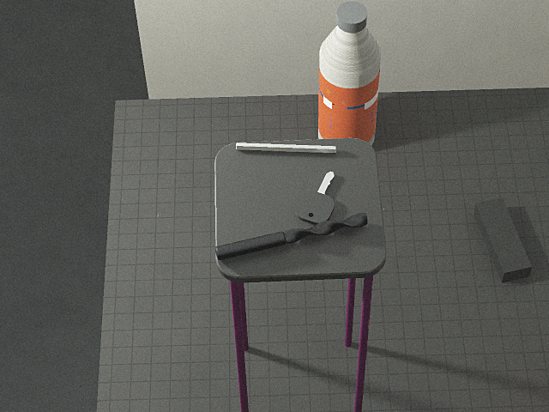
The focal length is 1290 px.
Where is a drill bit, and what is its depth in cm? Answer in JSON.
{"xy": [286, 237], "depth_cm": 95.4}
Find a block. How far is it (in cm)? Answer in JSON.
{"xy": [502, 240], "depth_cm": 130.9}
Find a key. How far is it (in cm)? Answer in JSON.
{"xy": [316, 203], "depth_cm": 97.6}
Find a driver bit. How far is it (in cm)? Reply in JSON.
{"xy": [286, 148], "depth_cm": 100.4}
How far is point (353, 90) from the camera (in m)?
1.30
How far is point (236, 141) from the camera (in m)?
1.41
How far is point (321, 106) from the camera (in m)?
1.36
